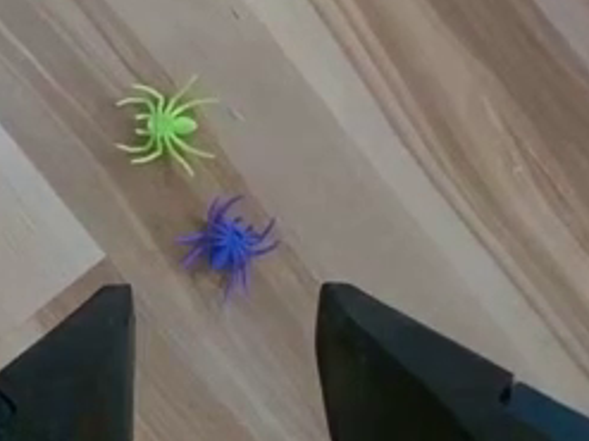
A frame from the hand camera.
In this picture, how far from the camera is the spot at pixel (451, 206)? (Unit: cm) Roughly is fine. 27cm
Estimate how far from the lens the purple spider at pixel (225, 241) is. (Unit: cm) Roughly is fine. 26cm
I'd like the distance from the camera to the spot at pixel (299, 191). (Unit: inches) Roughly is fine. 10in
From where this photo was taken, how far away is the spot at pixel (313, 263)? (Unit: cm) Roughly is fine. 27cm
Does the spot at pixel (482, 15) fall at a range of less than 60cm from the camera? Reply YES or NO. YES
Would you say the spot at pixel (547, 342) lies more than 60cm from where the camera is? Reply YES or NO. NO
